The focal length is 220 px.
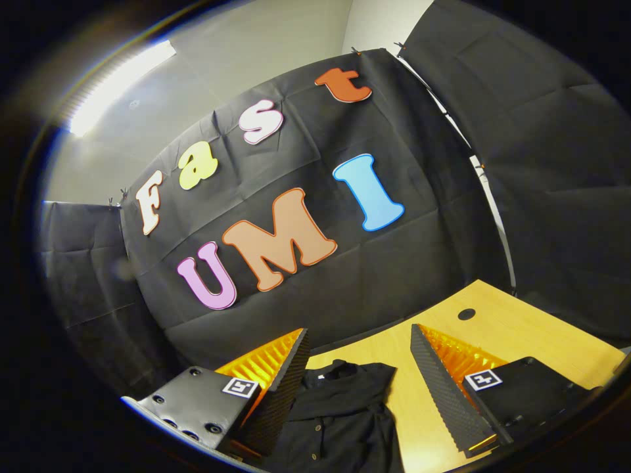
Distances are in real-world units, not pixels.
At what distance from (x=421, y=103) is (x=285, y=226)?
840 millimetres

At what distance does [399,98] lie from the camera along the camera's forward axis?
715mm

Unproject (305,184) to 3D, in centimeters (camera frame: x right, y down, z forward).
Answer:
(-4.1, -22.0, 78.3)

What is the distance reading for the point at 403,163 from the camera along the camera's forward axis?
0.724 metres

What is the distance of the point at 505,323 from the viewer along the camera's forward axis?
0.336 metres

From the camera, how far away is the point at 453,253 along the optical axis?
2.226 ft

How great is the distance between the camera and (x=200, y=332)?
2.801 feet

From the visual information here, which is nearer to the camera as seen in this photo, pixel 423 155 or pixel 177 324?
pixel 423 155

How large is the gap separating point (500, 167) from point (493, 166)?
0.039 metres

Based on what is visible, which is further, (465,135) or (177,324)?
(177,324)

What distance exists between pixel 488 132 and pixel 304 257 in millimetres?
942

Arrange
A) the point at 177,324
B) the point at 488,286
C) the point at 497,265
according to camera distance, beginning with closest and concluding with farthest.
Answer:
the point at 488,286
the point at 497,265
the point at 177,324

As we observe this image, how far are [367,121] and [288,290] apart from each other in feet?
2.674

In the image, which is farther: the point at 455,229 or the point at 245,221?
the point at 245,221

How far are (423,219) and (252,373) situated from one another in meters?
0.763

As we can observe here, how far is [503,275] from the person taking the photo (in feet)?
2.135

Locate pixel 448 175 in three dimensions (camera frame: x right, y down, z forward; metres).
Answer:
(0.495, -0.285, 0.693)

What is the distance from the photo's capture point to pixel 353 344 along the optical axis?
0.667m

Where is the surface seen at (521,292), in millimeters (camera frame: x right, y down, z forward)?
(1009, 287, 676)

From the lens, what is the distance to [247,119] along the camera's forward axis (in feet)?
2.715

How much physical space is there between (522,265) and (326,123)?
3.673 feet

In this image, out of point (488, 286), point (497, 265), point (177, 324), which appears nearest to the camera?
point (488, 286)

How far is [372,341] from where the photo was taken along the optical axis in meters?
0.628
